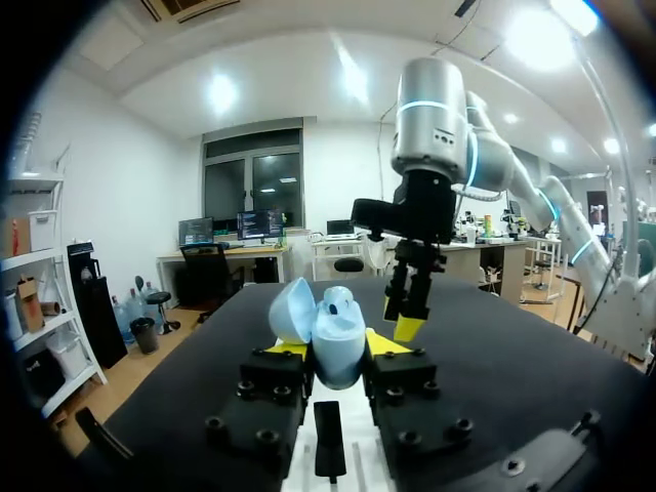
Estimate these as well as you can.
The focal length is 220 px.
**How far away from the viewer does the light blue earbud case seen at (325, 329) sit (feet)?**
About 0.3 ft

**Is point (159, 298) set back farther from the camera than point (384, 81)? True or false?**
False

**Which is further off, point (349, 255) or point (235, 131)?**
Point (235, 131)

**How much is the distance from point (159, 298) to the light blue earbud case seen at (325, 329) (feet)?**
About 7.1 ft

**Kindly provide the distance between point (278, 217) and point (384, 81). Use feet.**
About 6.5 ft

